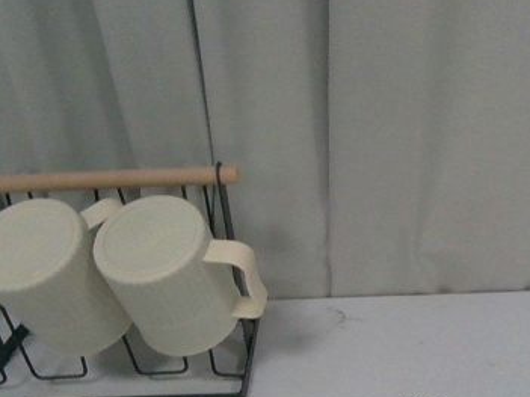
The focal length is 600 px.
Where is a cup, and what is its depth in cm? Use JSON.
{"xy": [160, 260], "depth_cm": 38.2}
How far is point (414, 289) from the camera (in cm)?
60.3
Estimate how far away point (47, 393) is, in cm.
49.2
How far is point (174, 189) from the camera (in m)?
0.459
